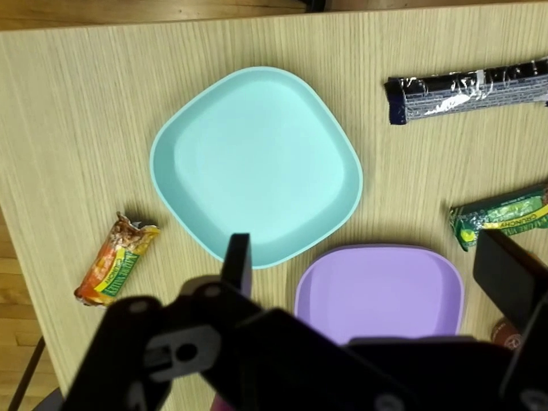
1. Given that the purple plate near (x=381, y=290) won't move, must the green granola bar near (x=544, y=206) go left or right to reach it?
Left
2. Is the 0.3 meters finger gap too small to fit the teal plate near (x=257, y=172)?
No
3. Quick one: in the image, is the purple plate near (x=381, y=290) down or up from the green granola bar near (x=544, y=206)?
Down
